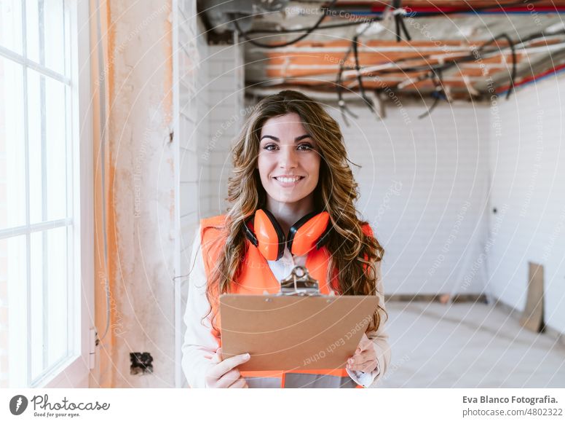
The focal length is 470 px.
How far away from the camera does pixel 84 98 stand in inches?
46.3

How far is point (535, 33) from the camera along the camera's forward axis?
2.68 m

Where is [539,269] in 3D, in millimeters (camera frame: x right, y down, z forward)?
(2089, 465, 3845)

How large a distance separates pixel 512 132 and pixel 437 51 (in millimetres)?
1420

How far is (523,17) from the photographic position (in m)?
2.52

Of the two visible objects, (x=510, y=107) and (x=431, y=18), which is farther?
(x=510, y=107)

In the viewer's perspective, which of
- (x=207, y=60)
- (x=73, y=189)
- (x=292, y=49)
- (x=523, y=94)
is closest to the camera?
(x=73, y=189)

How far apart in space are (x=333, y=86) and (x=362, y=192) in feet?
4.27

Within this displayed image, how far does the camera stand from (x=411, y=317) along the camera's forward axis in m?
4.39

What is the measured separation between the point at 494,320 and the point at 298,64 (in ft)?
9.75

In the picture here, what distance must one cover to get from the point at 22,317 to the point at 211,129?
130cm

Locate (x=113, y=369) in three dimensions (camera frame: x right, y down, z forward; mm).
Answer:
(-463, 431, 1302)

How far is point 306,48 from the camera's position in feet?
8.95

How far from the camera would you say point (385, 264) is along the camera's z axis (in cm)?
468

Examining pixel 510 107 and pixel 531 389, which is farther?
pixel 510 107

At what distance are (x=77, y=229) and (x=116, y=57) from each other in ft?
1.49

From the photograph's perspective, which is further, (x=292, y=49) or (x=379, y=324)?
(x=292, y=49)

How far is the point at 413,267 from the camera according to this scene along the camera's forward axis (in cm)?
488

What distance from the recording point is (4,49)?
0.93m

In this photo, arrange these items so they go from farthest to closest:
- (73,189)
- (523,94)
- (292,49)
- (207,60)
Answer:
(523,94)
(292,49)
(207,60)
(73,189)

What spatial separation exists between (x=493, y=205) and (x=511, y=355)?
4.86ft

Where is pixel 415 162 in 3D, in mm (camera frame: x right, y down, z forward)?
(1340, -496, 4775)

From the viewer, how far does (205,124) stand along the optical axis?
203 centimetres
